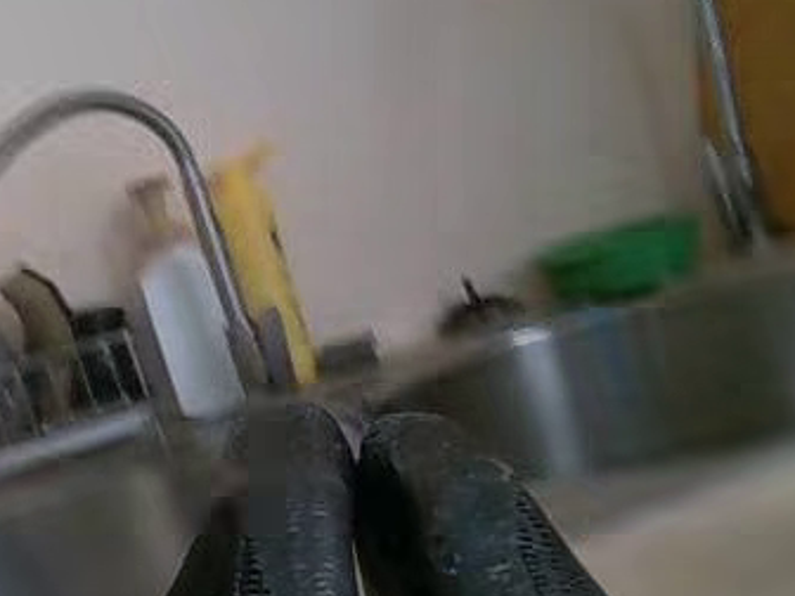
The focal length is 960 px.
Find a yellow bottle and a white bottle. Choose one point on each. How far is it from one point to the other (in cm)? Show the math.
Yellow bottle: pixel (247, 216), depth ≈ 75.9 cm
White bottle: pixel (183, 311), depth ≈ 73.4 cm
Difference in the image plane ≈ 8.9 cm
Depth difference = 75.9 - 73.4 = 2.5 cm
Distance = √(difference in the image plane² + depth difference²) = √(8.9² + 2.5²) = 9.2 cm
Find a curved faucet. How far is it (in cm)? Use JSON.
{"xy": [737, 178], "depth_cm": 80.7}
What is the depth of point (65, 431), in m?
0.717
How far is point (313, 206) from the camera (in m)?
0.809
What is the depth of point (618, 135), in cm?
86.2
